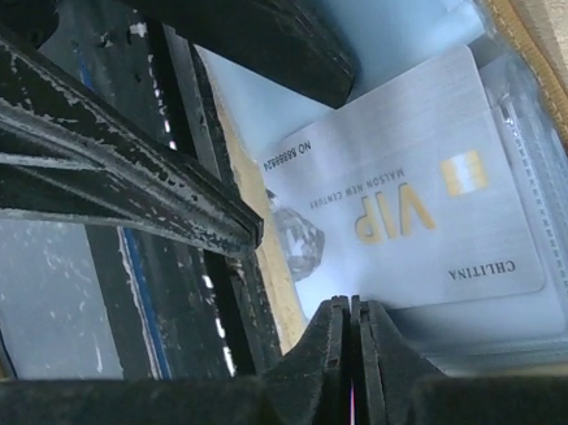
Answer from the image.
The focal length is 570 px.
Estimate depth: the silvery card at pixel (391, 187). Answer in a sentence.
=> From where the picture was taken, the silvery card at pixel (391, 187) is about 140 mm away.
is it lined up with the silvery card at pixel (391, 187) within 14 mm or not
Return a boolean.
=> False
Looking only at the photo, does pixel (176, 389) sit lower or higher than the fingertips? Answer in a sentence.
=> Pixel (176, 389) is lower in the photo.
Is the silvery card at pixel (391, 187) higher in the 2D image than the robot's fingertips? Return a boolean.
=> True.
